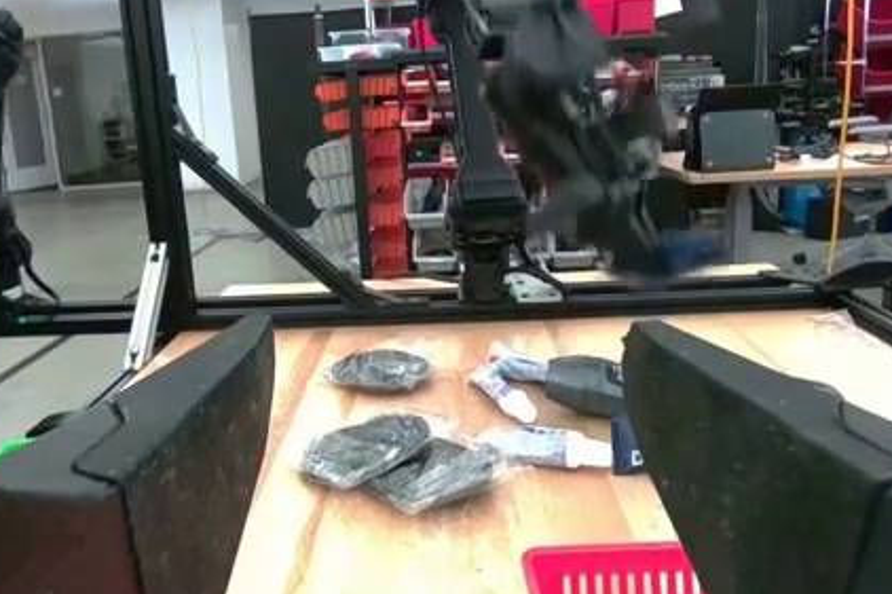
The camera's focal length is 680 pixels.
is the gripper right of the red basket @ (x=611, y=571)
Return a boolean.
false
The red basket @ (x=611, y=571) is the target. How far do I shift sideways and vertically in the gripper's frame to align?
9.0 cm to the right, then 18.6 cm down
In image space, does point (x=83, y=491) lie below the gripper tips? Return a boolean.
true
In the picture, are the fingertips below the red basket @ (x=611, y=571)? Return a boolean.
false
